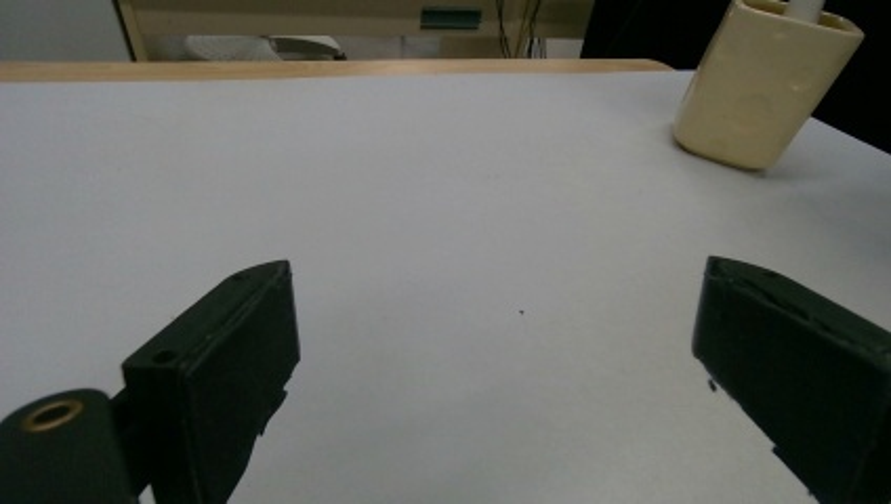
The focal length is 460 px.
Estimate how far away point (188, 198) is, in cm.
24.9
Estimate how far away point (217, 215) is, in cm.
24.2
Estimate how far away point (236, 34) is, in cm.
126.4
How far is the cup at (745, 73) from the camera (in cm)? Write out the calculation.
Actual size ~ 8.6 cm
Endpoints: (704, 53), (813, 108)
Size in the image = sqrt((813 - 704)**2 + (108 - 53)**2) = 122 px
Depth = focal length * actual size / size in the image = 460 * 8.6 / 122 = 32.4 cm
